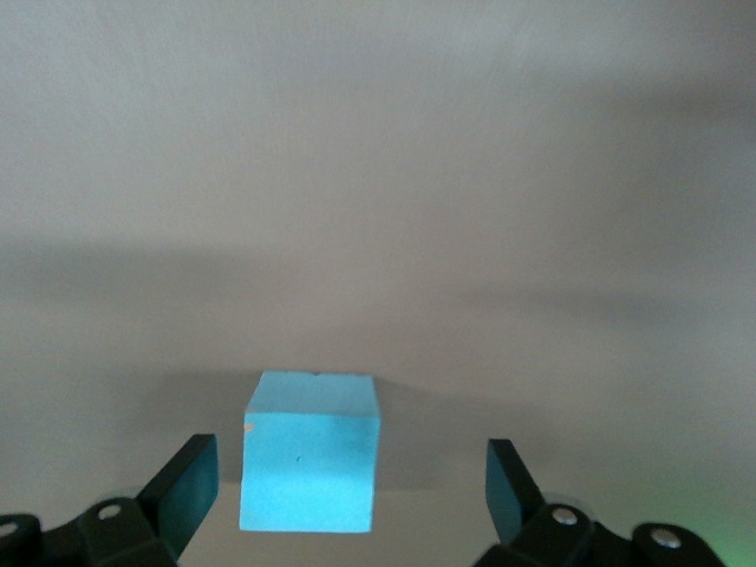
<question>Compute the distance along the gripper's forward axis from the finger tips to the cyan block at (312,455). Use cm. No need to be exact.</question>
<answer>4 centimetres</answer>
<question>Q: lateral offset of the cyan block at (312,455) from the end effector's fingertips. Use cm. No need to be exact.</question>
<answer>left 2 centimetres</answer>
